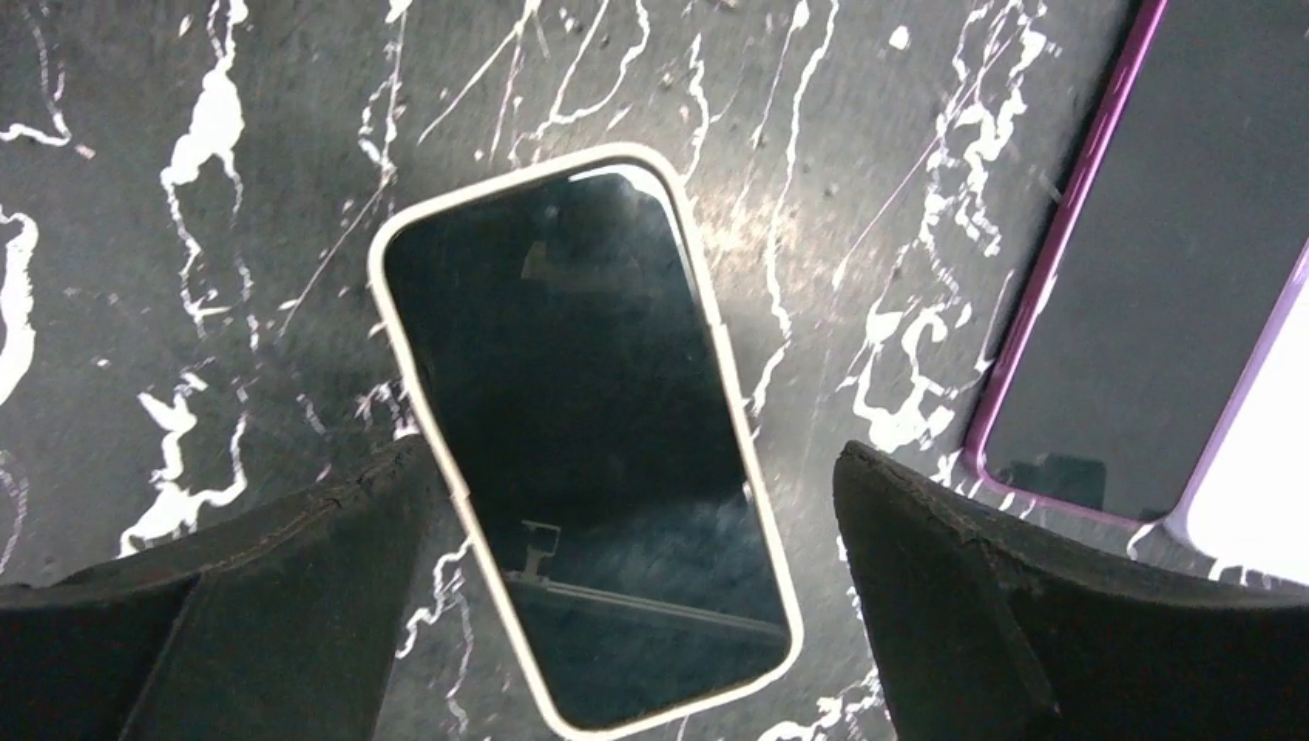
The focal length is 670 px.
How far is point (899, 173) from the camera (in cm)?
17.5
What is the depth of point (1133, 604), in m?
0.06
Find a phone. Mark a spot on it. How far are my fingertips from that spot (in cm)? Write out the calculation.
Where the fingertips would meet: at (631, 456), depth ≈ 14.9 cm
Phone: at (537, 274), depth ≈ 15.6 cm
Forward = object depth − fingertip depth = 15.6 − 14.9 = 0.7 cm
Right of the fingertips ≈ -2.2 cm
Down from the fingertips ≈ -4.2 cm
Total distance = √(forward² + right² + down²) = √(0.7² + (-2.2)² + (-4.2)²) = 4.8 cm
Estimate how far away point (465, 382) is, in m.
0.16
